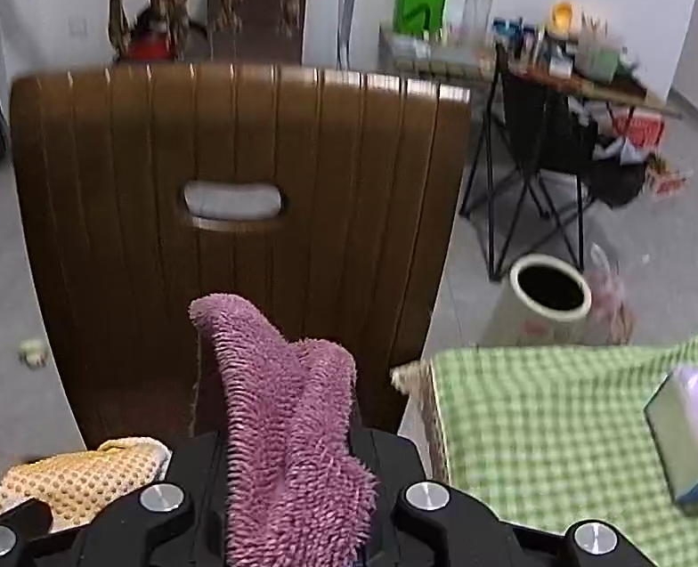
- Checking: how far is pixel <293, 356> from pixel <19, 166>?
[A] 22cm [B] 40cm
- B
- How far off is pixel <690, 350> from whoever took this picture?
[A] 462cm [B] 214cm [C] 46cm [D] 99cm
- C
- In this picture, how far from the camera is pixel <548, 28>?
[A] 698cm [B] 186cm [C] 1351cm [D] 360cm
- B
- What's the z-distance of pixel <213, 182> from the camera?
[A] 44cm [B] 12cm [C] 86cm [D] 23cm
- A
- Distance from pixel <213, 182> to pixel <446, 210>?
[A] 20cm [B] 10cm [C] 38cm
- A
